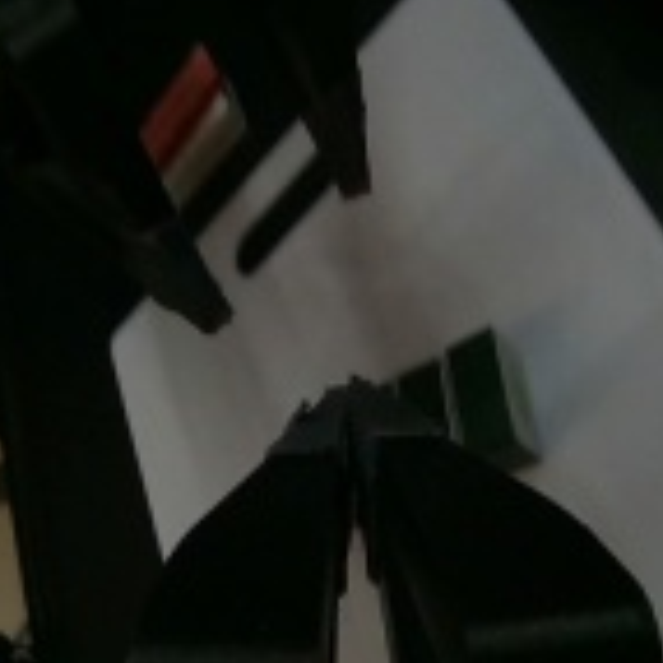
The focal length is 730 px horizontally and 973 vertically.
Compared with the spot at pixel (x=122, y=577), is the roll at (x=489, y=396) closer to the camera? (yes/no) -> yes
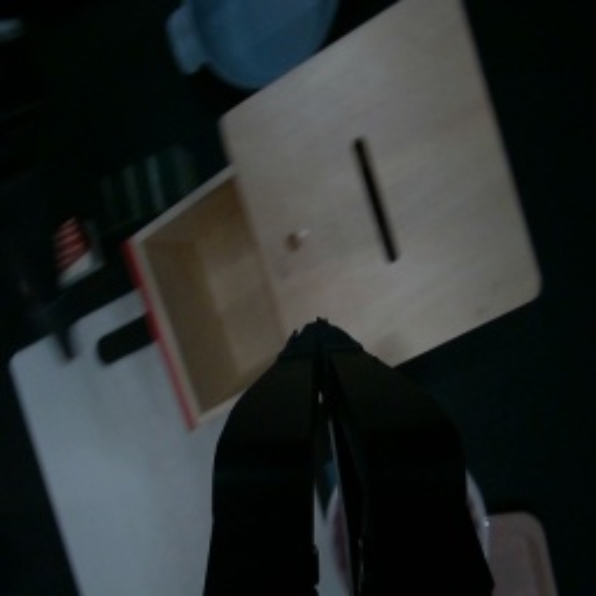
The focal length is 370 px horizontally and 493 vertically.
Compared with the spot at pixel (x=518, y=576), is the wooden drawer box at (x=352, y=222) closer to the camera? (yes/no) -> yes
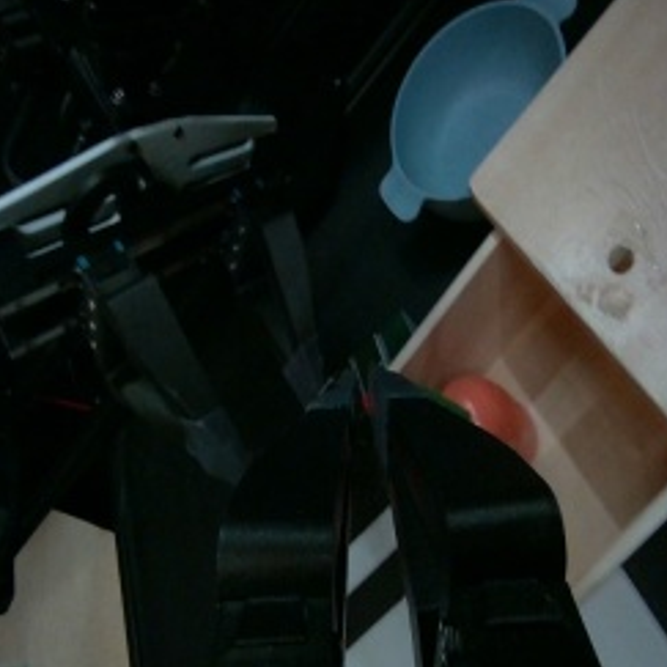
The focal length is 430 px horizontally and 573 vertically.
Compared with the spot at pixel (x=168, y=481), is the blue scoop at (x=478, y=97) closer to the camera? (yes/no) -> yes
